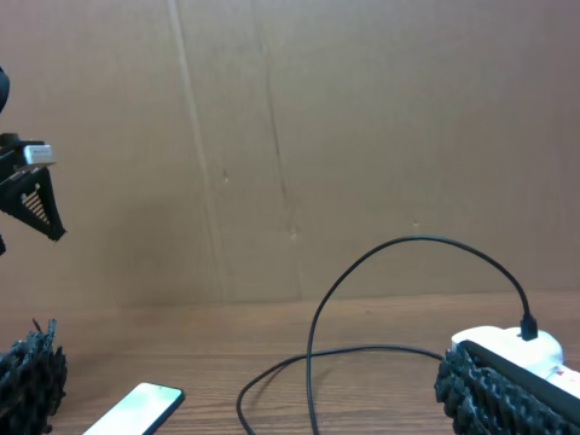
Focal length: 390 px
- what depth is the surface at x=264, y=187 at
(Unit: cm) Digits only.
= 65
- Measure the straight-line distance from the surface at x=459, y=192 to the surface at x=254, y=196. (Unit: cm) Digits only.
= 31
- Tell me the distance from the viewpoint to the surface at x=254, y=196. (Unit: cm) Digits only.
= 66
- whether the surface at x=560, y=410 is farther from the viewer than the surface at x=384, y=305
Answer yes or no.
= no
